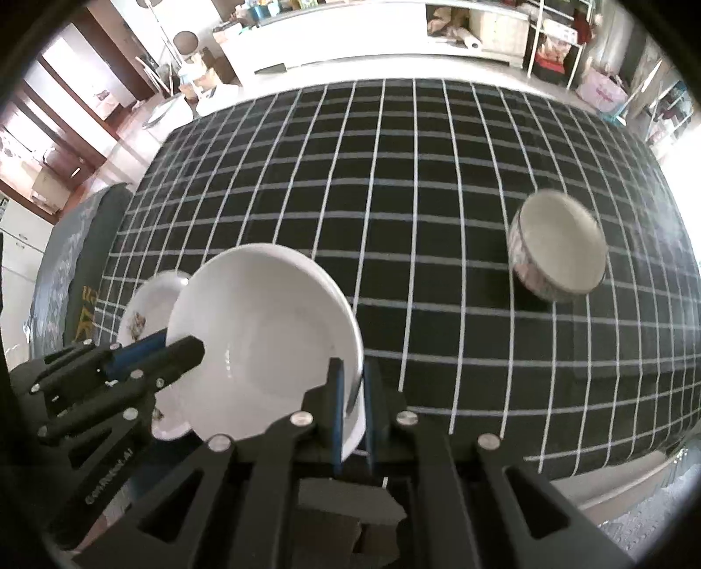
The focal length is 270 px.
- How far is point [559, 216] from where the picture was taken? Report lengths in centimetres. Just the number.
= 19.7
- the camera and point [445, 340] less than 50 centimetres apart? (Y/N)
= Y
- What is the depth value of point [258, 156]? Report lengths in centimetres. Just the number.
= 34.5
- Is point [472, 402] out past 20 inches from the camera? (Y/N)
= N
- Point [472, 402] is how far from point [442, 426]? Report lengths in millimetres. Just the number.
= 34
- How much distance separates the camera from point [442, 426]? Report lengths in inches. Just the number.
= 8.3
